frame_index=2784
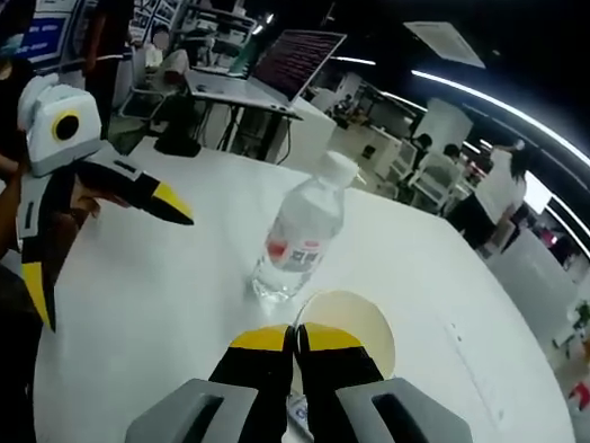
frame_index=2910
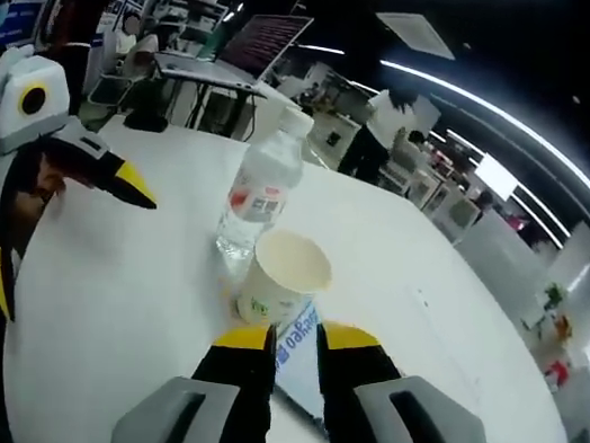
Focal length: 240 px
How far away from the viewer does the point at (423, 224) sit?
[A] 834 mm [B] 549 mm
[A] 834 mm
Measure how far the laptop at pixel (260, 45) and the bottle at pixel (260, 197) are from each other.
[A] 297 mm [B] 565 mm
[B] 565 mm
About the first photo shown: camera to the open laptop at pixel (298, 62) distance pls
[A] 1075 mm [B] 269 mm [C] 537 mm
[C] 537 mm
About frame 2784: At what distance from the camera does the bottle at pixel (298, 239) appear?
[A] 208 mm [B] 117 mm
[A] 208 mm
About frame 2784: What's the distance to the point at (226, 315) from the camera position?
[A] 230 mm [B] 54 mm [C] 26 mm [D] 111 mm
[A] 230 mm
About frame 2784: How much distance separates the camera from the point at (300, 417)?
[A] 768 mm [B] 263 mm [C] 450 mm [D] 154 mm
[D] 154 mm
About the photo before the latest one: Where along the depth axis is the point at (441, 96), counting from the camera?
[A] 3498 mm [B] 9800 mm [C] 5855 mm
[A] 3498 mm
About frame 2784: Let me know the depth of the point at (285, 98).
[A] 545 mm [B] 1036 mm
[A] 545 mm
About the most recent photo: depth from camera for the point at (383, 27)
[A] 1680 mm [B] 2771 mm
[B] 2771 mm
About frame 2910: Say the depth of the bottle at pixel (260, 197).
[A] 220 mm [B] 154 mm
[A] 220 mm
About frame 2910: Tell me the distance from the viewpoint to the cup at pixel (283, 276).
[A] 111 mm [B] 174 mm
[B] 174 mm
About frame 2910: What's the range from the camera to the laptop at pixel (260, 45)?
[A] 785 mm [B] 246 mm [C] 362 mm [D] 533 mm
[D] 533 mm
